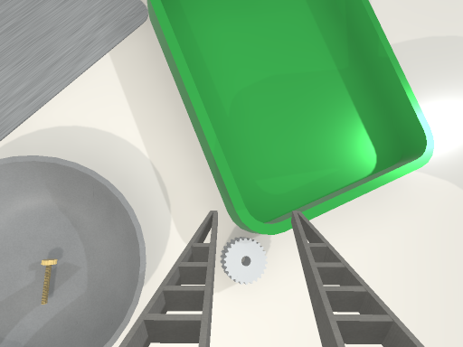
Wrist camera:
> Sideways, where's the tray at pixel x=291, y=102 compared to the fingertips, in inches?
right: 1.3 inches
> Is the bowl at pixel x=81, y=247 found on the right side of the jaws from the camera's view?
no
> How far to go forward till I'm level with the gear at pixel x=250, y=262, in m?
0.019 metres
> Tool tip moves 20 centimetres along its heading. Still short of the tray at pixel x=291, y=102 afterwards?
no
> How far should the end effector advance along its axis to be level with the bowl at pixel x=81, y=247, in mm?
16 millimetres
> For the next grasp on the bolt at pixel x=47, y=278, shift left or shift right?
left
